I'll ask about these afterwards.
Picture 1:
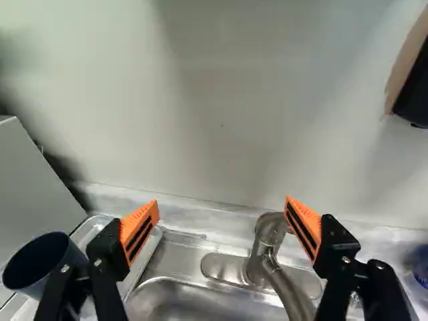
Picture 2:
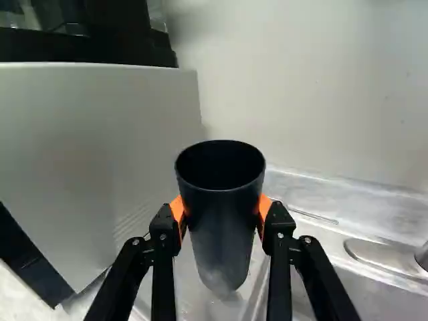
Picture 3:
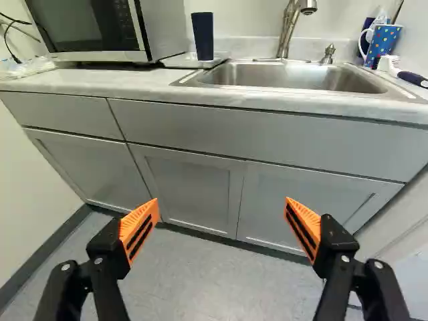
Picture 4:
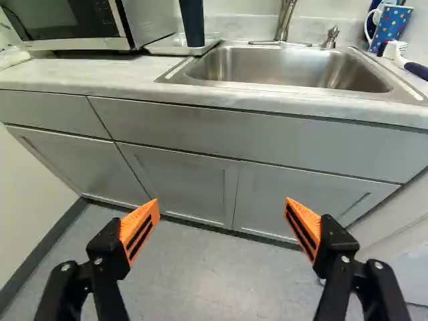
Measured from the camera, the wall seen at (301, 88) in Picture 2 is 33.2 centimeters away.
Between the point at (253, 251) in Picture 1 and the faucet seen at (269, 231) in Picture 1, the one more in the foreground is the faucet seen at (269, 231) in Picture 1.
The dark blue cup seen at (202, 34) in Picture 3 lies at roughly 64.0 centimeters from the camera.
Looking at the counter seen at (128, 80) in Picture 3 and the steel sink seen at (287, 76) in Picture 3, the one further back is the steel sink.
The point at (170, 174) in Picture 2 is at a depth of 33.6 centimeters.
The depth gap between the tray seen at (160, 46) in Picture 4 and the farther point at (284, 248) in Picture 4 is 36.8 centimeters.
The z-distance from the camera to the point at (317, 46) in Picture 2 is 29.3 centimeters.
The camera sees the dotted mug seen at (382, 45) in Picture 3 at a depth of 57.2 centimeters.
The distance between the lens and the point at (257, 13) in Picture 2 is 31.6 centimeters.
